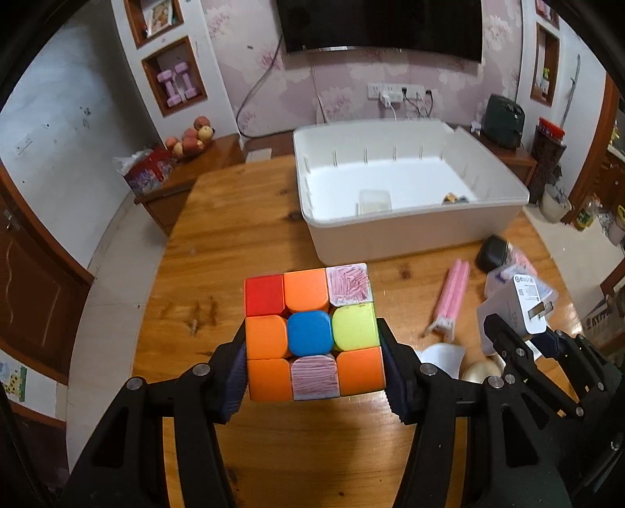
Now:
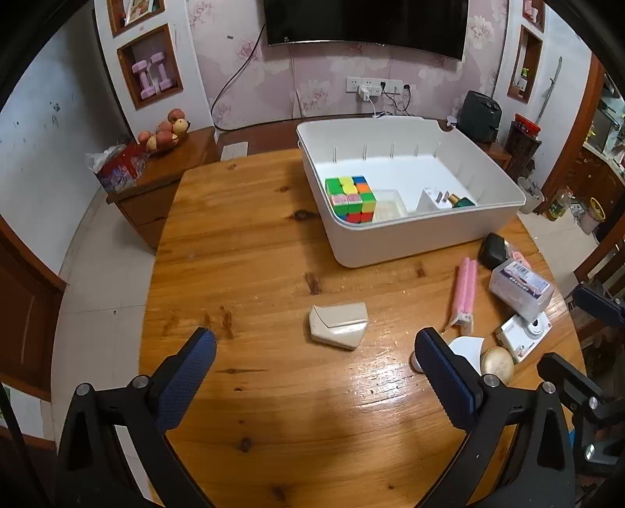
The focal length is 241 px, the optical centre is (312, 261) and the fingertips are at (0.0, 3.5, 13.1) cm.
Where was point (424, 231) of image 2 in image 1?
[405, 230]
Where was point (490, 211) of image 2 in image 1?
[486, 209]
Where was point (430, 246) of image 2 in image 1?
[418, 247]
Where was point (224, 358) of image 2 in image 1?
[204, 341]
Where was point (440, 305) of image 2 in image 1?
[424, 309]
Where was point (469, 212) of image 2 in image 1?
[460, 210]
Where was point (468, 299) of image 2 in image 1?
[453, 304]
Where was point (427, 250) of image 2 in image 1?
[416, 251]
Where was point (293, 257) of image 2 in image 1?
[280, 254]
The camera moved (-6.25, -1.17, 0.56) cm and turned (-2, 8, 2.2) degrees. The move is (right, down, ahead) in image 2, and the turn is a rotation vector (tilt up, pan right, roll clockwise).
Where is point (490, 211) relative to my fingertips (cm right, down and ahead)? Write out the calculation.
Same point in image 1: (486, 209)
Lens distortion: too large to triangulate
Estimated depth ≈ 23.6 cm
Right of the camera ≈ 22.1 cm
Down from the camera ≈ -6.3 cm
From the fingertips = (right, down, depth) - fingertips = (22.1, -6.3, 23.6) - (0.0, 3.5, 13.1) = (22.1, -9.8, 10.5) cm
Between the fingers? no
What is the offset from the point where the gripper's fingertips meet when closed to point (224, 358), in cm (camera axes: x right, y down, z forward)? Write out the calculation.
Same point in image 1: (204, 341)
Lens distortion: too large to triangulate
Estimated depth ≈ 23.1 cm
Right of the camera ≈ -9.6 cm
Down from the camera ≈ 10.4 cm
From the fingertips = (right, down, depth) - fingertips = (-9.6, 10.4, 23.1) - (0.0, 3.5, 13.1) = (-9.6, 6.9, 10.0) cm
Between the fingers? no
